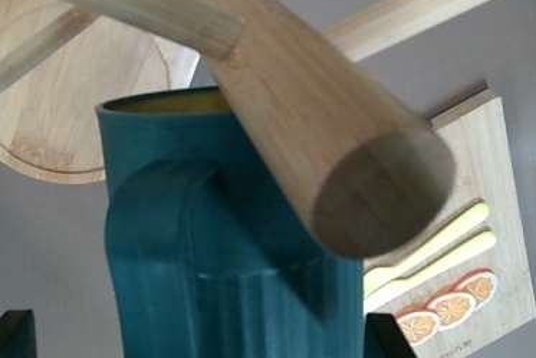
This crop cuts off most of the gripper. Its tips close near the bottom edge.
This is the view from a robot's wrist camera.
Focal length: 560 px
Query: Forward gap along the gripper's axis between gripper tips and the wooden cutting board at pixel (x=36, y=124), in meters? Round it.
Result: That'd be 0.20m.
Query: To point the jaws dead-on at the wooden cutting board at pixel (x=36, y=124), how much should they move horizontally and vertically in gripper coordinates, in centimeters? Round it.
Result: It's 12cm to the left and 5cm up.
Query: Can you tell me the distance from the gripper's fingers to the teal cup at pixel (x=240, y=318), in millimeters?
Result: Around 42mm, I'd say.
